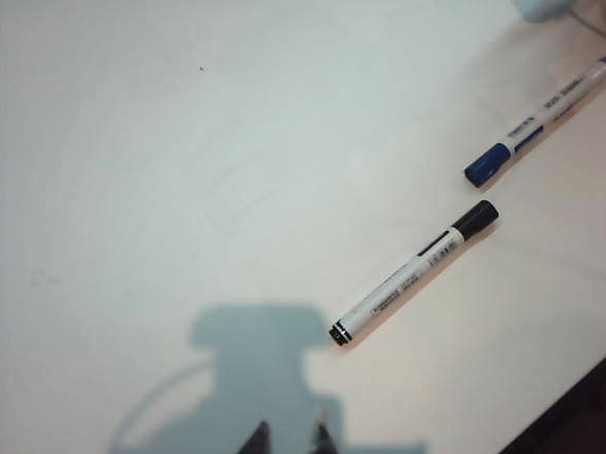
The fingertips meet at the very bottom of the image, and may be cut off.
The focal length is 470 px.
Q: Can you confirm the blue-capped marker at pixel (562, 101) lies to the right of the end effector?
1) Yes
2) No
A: 1
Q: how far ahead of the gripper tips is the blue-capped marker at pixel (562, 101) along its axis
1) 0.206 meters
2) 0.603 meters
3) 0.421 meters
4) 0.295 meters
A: 4
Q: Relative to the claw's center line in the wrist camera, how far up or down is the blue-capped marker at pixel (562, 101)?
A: 0.007 meters up
